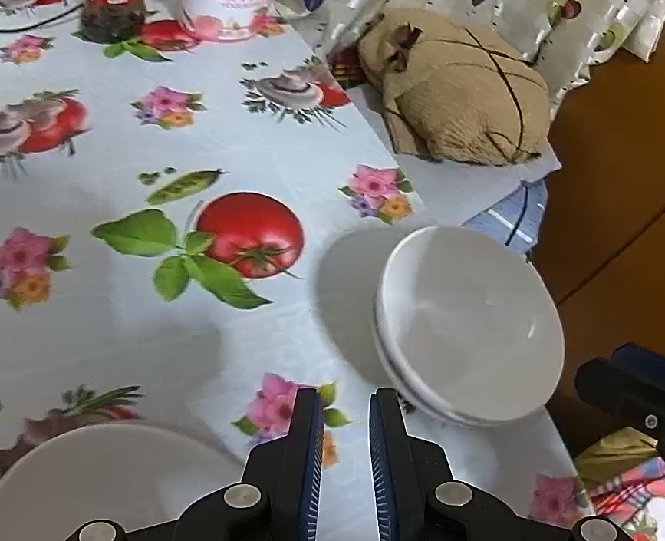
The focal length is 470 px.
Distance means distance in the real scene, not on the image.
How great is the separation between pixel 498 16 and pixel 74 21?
2.317 feet

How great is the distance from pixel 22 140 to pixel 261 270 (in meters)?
0.205

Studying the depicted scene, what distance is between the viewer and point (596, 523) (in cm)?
6.4

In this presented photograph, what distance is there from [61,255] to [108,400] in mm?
93

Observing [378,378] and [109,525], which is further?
[378,378]

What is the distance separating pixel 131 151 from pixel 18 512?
25.0 cm

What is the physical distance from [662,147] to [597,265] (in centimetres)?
29.3

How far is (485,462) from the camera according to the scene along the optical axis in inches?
9.77

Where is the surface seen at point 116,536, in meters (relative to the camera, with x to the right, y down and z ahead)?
(-0.036, 0.044, 0.063)

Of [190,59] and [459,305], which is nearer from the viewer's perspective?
[459,305]

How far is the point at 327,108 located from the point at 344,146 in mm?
47

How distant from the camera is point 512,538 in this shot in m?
0.064

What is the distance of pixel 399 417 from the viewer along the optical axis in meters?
0.105

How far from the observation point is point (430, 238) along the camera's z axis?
24.9 centimetres

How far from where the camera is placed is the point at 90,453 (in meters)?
0.134

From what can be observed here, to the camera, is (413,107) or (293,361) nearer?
(293,361)

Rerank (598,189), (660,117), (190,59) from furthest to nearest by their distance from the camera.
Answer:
(598,189)
(660,117)
(190,59)

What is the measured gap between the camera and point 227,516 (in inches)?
2.77

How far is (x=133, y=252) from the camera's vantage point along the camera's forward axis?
25.8 cm

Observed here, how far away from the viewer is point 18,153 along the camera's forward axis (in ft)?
0.887

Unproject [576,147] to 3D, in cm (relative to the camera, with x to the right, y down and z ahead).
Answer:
(49.7, -25.5, 85.2)

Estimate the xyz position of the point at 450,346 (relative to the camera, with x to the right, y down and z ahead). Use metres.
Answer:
(0.071, 0.046, 0.277)

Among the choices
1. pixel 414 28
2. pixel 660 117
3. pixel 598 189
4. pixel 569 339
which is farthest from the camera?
pixel 569 339
